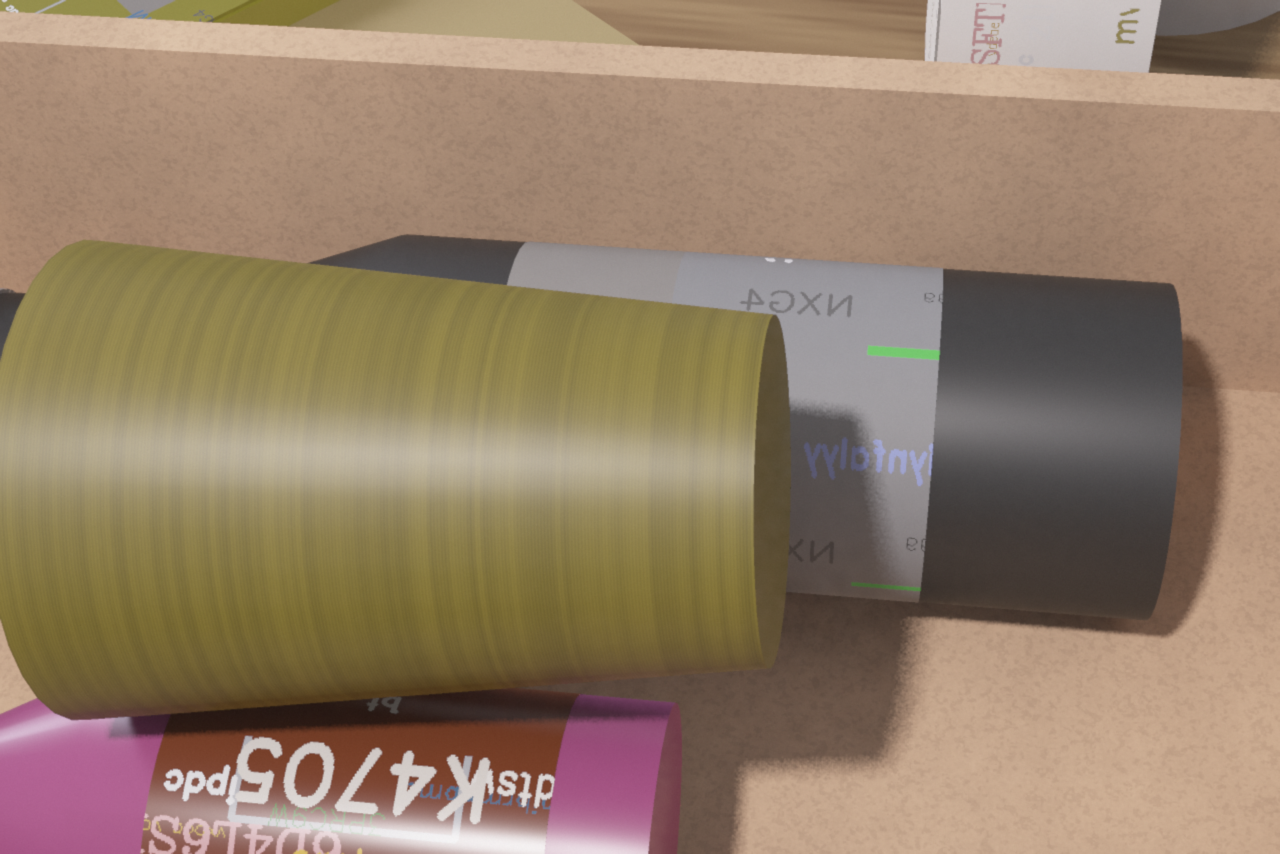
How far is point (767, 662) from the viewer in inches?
11.79

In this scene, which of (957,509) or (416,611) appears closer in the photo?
(416,611)

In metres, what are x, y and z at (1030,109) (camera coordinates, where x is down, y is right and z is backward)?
(-0.057, 0.070, -0.389)

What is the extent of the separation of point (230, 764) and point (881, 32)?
0.273 metres

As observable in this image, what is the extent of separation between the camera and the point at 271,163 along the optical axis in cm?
42.3

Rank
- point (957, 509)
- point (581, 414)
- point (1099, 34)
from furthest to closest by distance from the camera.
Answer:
point (1099, 34)
point (957, 509)
point (581, 414)

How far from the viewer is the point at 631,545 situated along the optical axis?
0.926 feet

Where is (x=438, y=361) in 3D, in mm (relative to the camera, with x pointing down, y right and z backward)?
(-9, -27, -289)

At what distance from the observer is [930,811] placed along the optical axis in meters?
0.374

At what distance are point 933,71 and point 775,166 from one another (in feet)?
0.114

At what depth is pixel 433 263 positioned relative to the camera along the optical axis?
0.383 m

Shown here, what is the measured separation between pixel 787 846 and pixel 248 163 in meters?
0.168

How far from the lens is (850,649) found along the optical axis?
0.397 m

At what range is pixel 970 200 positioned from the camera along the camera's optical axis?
1.335 ft

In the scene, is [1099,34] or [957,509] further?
[1099,34]

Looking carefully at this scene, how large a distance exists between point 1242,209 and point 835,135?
0.250ft

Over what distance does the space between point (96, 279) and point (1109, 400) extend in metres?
0.164

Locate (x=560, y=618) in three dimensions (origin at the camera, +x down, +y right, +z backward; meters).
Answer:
(0.025, -0.011, -0.288)

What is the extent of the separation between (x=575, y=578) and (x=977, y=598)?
0.382ft

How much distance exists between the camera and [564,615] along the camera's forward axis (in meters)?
0.287

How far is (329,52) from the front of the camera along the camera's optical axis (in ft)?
1.321

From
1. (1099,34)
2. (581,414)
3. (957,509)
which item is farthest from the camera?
(1099,34)

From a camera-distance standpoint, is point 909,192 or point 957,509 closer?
point 957,509
